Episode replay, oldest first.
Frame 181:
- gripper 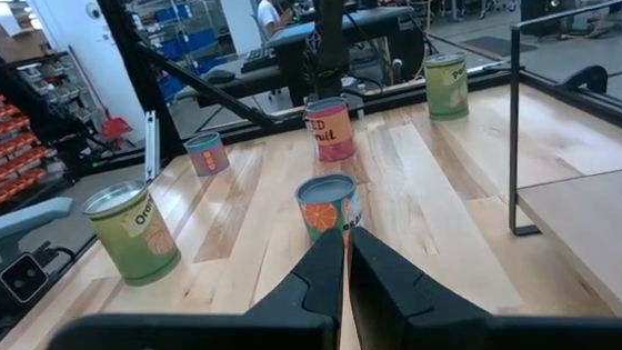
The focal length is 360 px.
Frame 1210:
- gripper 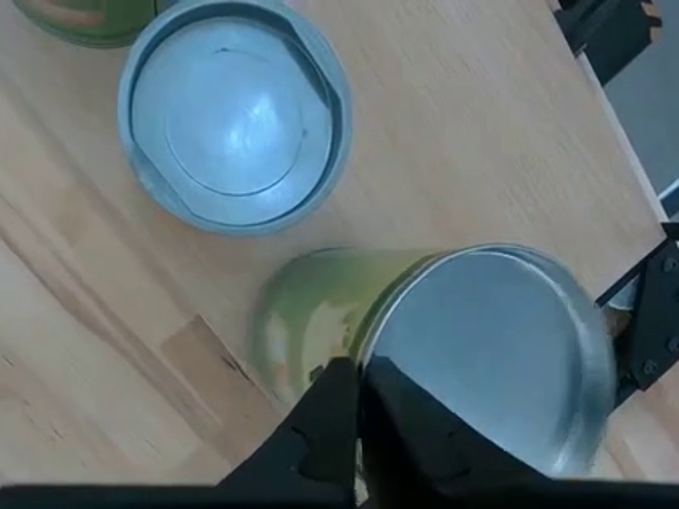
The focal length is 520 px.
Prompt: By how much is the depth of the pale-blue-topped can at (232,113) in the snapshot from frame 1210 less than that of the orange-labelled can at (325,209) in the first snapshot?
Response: 20.7 cm

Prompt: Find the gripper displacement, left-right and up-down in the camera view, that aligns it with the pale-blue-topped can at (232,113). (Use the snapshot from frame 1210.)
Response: 3.1 cm to the left; 5.2 cm up

